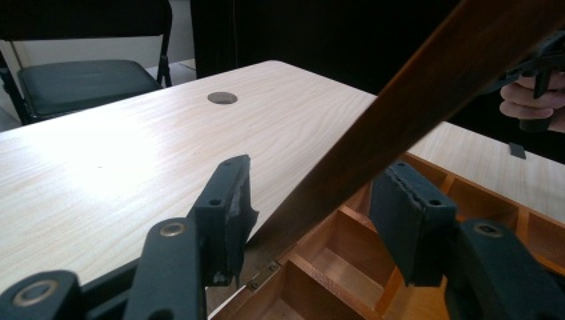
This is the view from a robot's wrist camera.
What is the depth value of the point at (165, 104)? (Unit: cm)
44
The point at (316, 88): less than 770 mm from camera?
Yep.
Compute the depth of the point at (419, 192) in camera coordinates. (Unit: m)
0.07
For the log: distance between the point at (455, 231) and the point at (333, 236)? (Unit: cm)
19
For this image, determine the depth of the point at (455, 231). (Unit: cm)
7
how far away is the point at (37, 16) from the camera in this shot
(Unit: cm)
73
